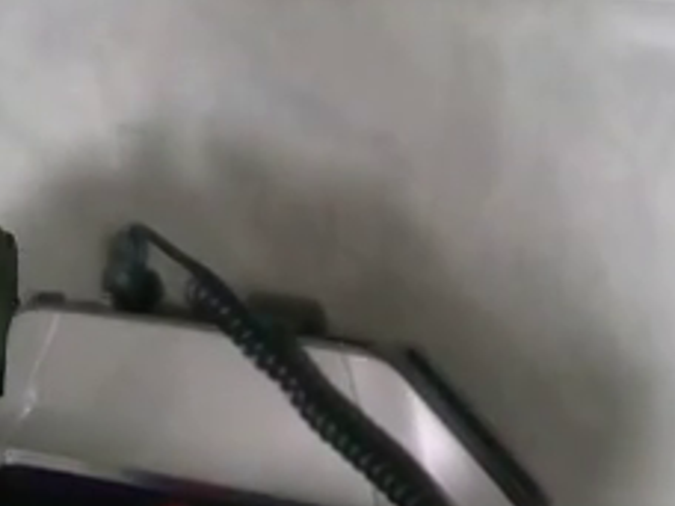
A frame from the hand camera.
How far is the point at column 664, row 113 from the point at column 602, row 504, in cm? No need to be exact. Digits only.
29
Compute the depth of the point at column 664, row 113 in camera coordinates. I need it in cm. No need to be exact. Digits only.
72
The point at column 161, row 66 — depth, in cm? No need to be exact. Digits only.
82
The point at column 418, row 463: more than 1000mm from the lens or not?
no
